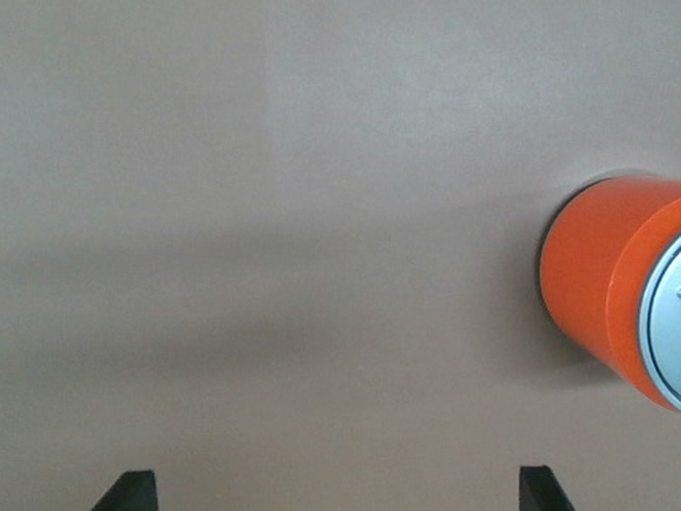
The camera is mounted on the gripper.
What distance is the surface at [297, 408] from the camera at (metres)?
roughly 0.641 m
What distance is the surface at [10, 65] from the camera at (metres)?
roughly 0.584 m
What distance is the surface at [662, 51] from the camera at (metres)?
roughly 0.569 m
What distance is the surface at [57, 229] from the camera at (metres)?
roughly 0.611 m
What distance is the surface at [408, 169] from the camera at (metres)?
roughly 0.595 m
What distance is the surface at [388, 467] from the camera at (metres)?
roughly 0.652 m
